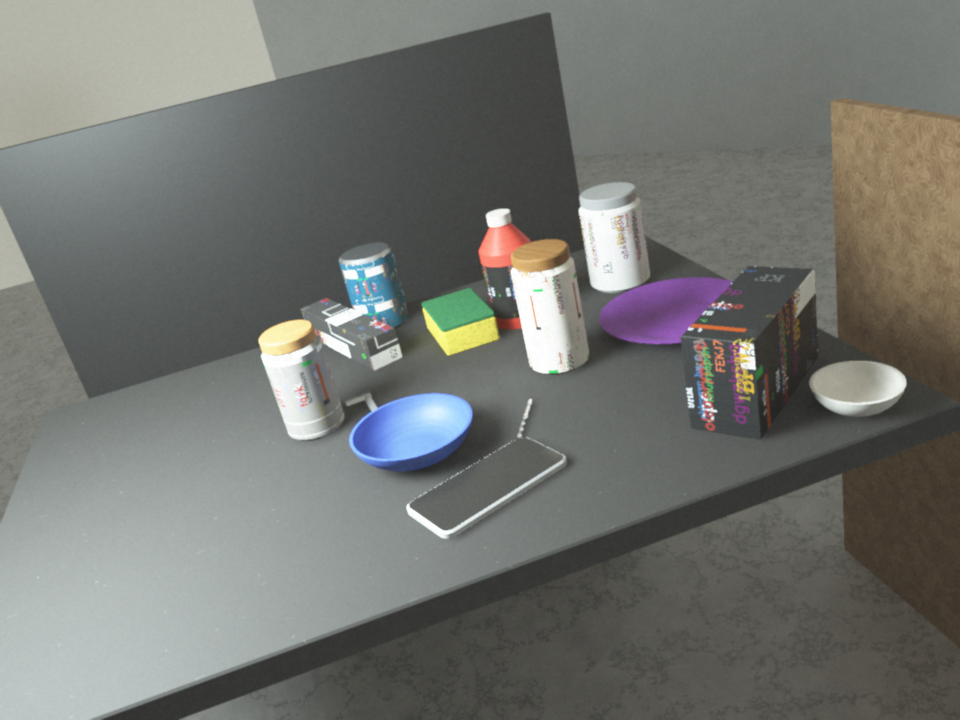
Query: How far does the point at 28,231 lie from the point of view of this shot? Report lengths in mm. No need to be exact.
Result: approximately 1365 millimetres
Query: Would the point at 391,181 be farther from the viewpoint than the can at 374,283?
Result: yes
Query: Is the jar at 614,237 in front of the bowl at 857,387, as seen from the camera?
Result: no
